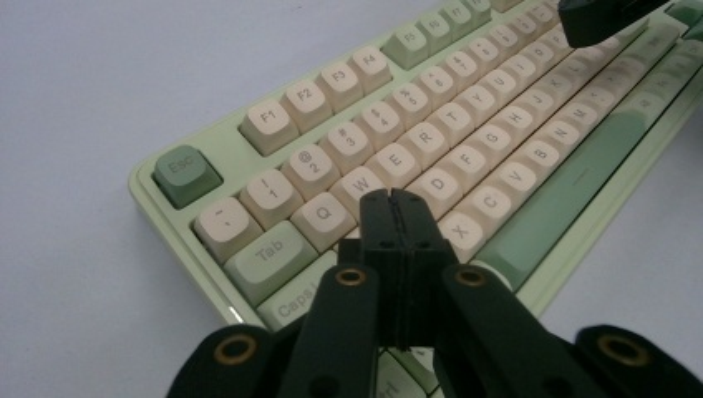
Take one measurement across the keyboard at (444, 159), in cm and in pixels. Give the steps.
Real span: about 24.0 cm
Edges: (129, 180), (664, 146)
Span in the image = sqrt((664 - 129)^2 + (180 - 146)^2) = 536 px
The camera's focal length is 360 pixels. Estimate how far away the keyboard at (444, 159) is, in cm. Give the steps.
Distance = focal length * real span / span in the image = 360 * 24.0 / 536 = 16.1 cm
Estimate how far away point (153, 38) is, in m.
0.22
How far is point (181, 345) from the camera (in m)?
0.13
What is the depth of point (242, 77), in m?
0.21
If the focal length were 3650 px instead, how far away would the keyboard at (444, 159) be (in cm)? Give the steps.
Distance = focal length * real span / span in the image = 3650 * 24.0 / 536 = 163.4 cm
